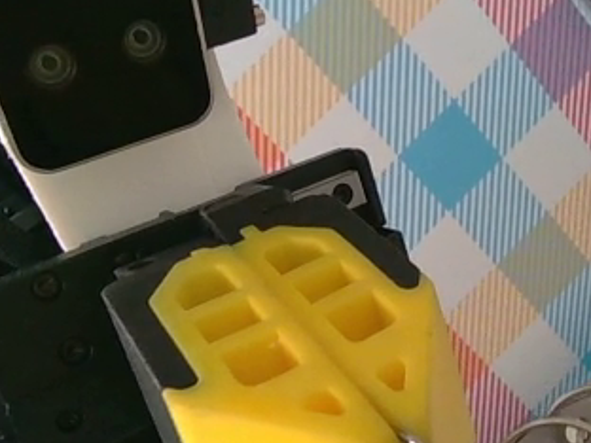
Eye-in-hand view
Checking: how far is the spot at (23, 139) from my camera right now in cm? approximately 15.8 cm
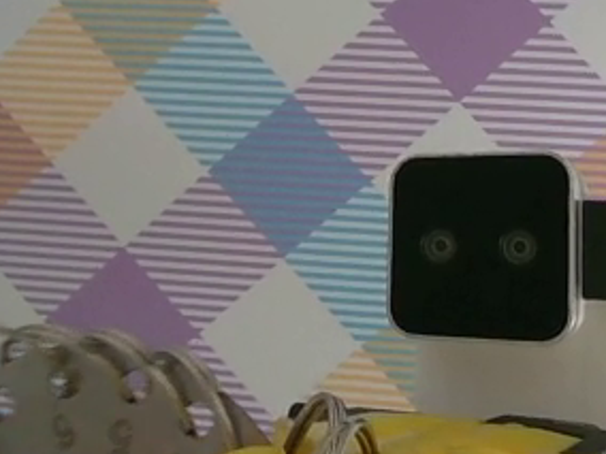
Checking: how far is the spot at (528, 435) from my camera right now in cm? approximately 13.6 cm
